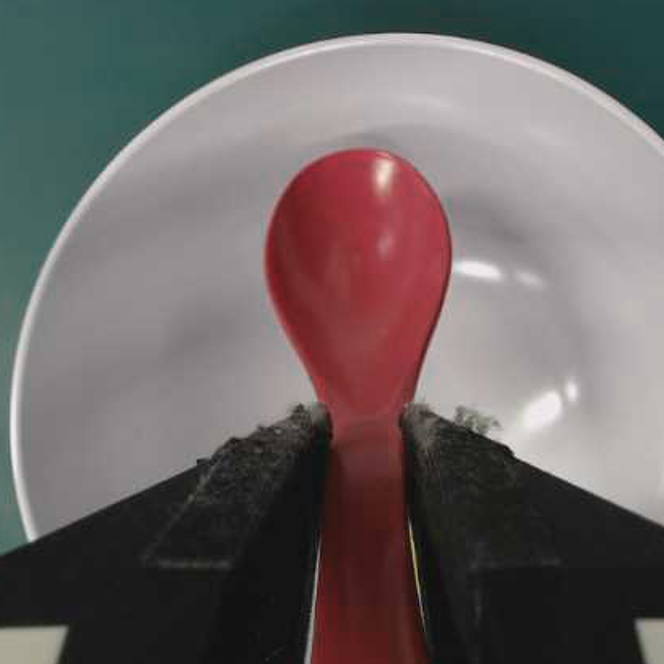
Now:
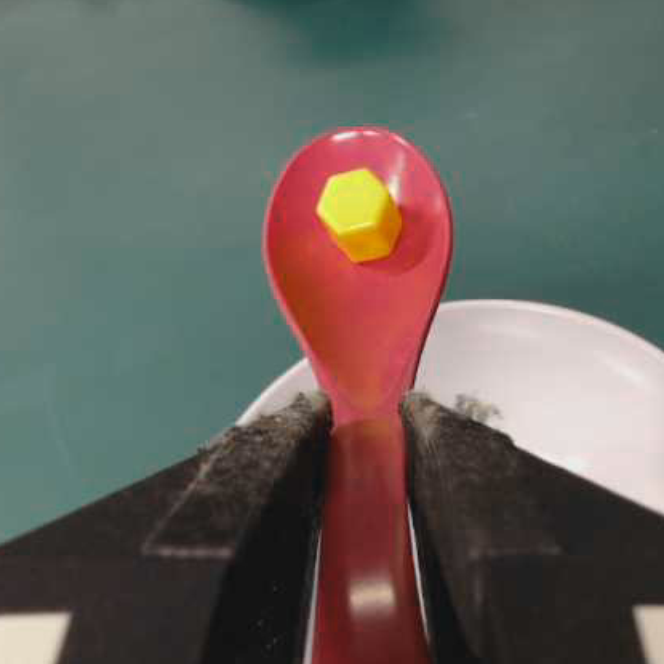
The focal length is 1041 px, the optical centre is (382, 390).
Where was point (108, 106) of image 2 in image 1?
out of view
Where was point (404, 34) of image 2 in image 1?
out of view
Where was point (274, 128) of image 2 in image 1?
out of view
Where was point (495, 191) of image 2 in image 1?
out of view
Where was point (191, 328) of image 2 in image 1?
[15, 15]
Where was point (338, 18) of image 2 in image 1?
out of view
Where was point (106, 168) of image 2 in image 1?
out of view
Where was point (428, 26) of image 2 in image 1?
out of view
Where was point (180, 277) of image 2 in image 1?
out of view
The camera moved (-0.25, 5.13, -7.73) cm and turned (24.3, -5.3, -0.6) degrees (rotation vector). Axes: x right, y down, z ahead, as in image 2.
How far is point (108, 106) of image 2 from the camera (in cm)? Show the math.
In image 1: out of view, so can't triangulate
Depth ≈ 51.2 cm
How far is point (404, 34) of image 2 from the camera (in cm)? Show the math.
In image 1: out of view, so can't triangulate
Depth ≈ 49.6 cm
